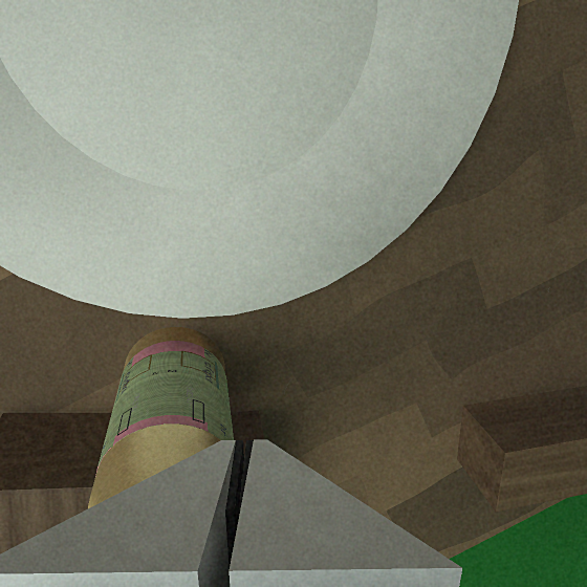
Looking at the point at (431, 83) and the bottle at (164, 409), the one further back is the point at (431, 83).
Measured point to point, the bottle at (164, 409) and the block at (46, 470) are 7.4 cm apart.
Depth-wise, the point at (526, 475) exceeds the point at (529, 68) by 3.8 cm.
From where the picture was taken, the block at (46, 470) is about 20.2 cm away.
